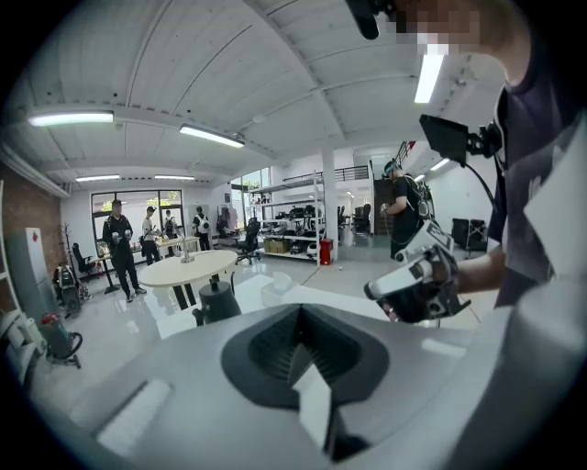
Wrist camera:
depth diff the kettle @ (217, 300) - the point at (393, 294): 0.2 m.
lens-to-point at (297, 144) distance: 3.1 m.
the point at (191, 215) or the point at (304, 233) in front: The point at (304, 233).
